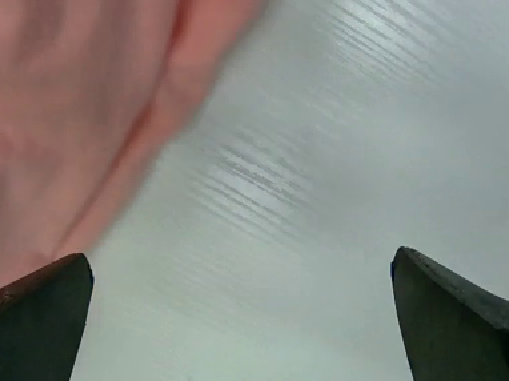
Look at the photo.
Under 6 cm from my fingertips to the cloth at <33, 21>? no
